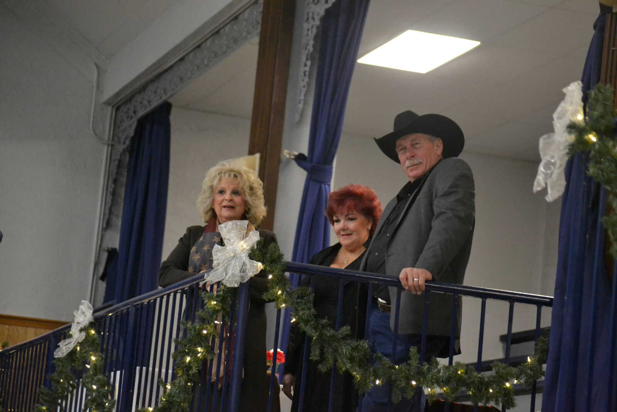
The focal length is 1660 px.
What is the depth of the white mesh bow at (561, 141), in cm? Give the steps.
Endpoints: (577, 80), (546, 201)
Real size ~ 38.6 cm
Size in pixels = sqrt((577 - 546)**2 + (201 - 80)**2) = 125 px
Distance = focal length * real size / size in pixels = 1660 * 38.6 / 125 = 512.6 cm
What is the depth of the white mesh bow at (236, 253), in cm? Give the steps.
Endpoints: (233, 220), (233, 287)
Real size ~ 26.7 cm
Size in pixels = 287 - 220 = 67 px
Distance = focal length * real size / size in pixels = 1660 * 26.7 / 67 = 661.5 cm
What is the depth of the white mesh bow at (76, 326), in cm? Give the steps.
Endpoints: (87, 300), (58, 358)
Real size ~ 35.2 cm
Size in pixels = sqrt((87 - 58)**2 + (358 - 300)**2) = 65 px
Distance = focal length * real size / size in pixels = 1660 * 35.2 / 65 = 899.0 cm
